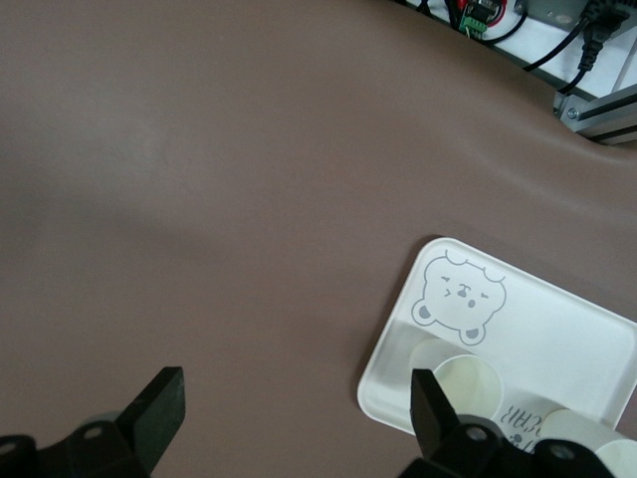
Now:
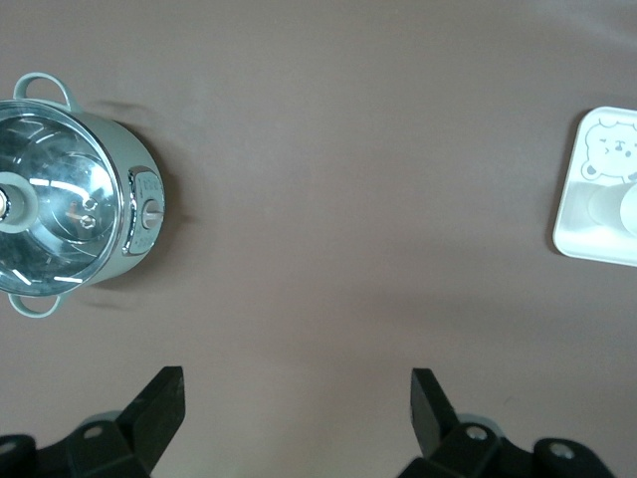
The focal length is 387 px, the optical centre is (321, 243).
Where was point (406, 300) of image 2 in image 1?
hidden
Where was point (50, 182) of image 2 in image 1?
out of view
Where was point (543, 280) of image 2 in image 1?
[337, 439]
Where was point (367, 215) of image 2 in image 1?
[118, 295]
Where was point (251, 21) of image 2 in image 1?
out of view
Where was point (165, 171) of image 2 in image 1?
out of view
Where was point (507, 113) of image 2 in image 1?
[336, 210]
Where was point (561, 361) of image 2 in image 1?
out of view
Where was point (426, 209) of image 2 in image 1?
[201, 307]
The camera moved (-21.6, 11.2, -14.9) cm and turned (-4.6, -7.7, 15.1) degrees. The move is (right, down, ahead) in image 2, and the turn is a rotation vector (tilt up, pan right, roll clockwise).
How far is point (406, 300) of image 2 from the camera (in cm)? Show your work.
Match in image 1: hidden, so can't triangulate
Estimated depth ≈ 61.0 cm
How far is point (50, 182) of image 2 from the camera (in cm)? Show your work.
Match in image 1: out of view, so can't triangulate
Estimated depth ≈ 54.5 cm
